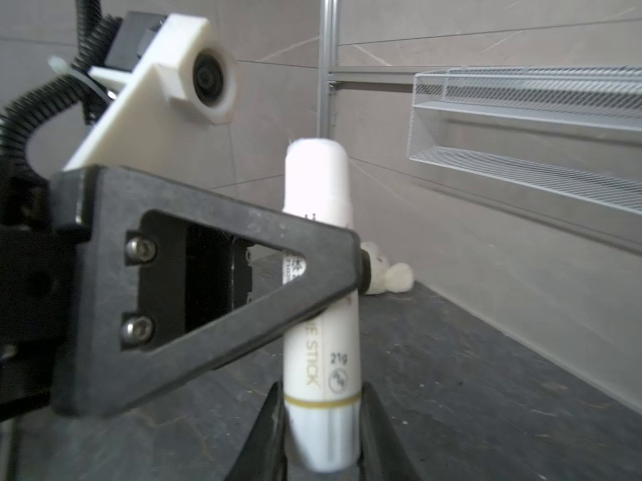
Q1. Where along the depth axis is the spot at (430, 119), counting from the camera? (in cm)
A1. I'd estimate 50.9 centimeters.

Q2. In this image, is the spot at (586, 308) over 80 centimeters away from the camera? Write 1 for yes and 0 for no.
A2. 0

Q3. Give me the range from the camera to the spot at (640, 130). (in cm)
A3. About 31.0 centimeters from the camera.

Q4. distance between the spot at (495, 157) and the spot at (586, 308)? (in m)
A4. The distance is about 0.283 meters.

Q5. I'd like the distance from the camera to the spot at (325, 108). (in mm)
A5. Close to 766 millimeters.

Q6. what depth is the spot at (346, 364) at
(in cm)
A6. Around 7.7 centimeters.

